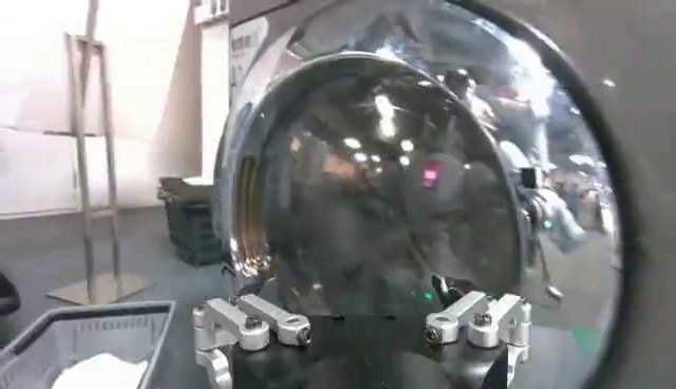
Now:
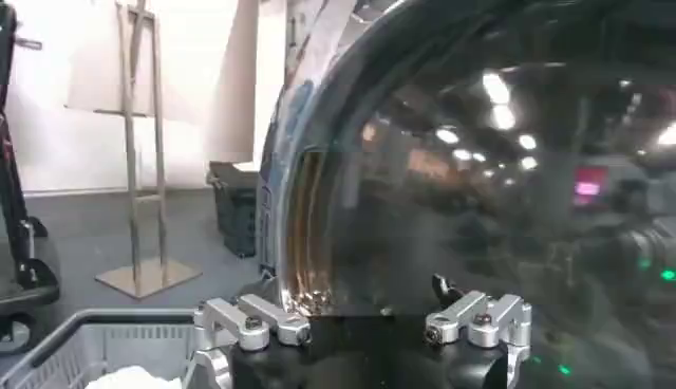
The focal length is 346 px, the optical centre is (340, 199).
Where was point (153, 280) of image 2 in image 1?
[108, 292]
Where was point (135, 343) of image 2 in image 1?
[104, 334]
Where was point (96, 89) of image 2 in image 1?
[47, 112]
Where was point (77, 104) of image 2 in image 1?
[26, 126]
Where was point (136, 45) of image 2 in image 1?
[86, 71]
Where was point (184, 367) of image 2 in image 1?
[149, 351]
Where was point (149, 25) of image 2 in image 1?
[98, 53]
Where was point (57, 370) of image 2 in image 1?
[30, 363]
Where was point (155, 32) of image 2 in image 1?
[104, 58]
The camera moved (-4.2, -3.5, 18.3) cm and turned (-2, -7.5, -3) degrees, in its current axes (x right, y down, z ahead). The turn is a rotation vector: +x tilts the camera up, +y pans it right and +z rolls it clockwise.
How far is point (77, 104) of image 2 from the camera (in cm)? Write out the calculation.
Match in image 1: (26, 126)
Lens distortion: small
With the camera's turn undone = (26, 126) rotated by (2, 7.5, 3) degrees = (102, 107)
Disparity in x = 102 - 77 = 25 px
Pixels from centre = 102 - 340 = -238 px
Depth = (focal length * move right - pixels from centre * move ahead) / disparity = (346 * (-4.2) - (-238) * 18.3) / 25 = (-1453.2 - (-4355.4)) / 25 = 2902.2 / 25 = 116.1 cm
